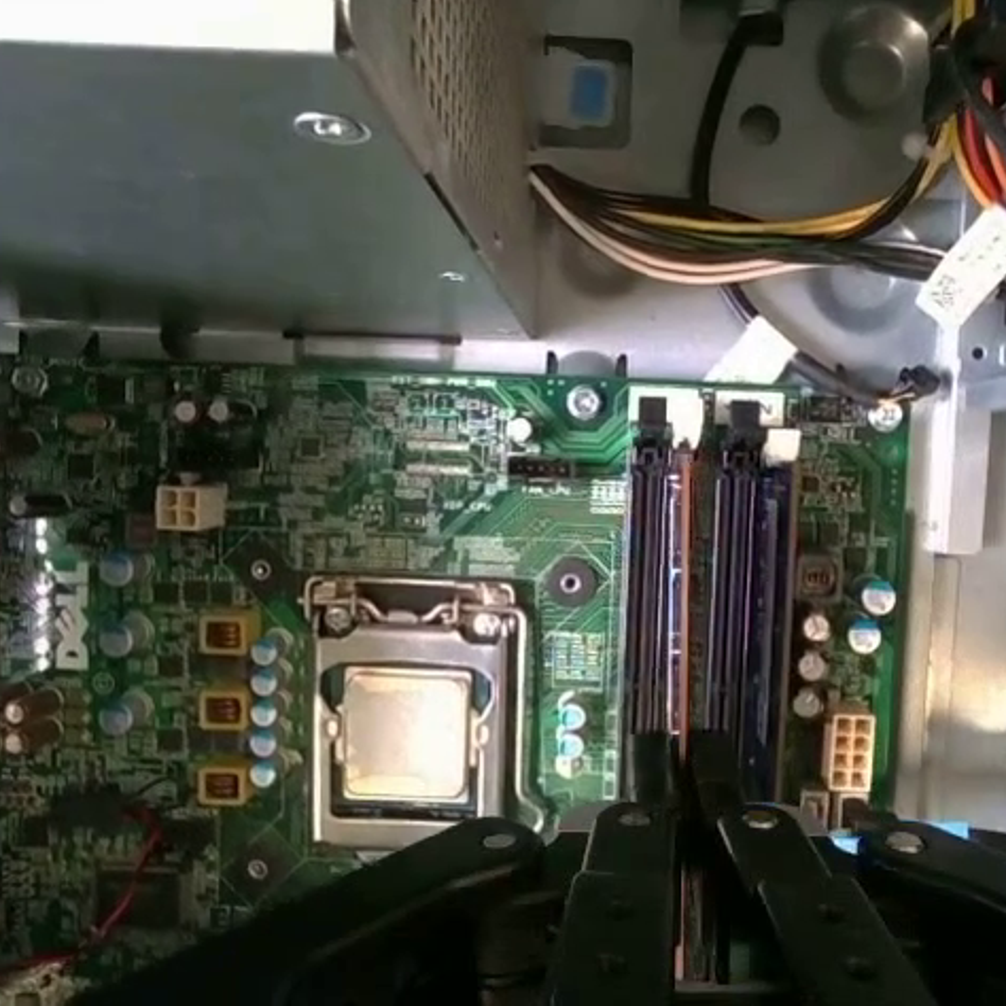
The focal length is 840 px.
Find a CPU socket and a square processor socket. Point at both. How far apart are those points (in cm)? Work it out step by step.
CPU socket: at (423, 656), depth ≈ 20.0 cm
Square processor socket: at (404, 718), depth ≈ 20.1 cm
Difference across the image ≈ 1.6 cm
Depth difference = 20.1 - 20.0 = 0.1 cm
Straight-line distance = √(difference across the image² + depth difference²) = √(1.6² + 0.1²) = 1.6 cm
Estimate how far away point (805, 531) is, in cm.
20.3
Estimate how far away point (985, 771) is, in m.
0.226
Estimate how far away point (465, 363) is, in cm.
20.5
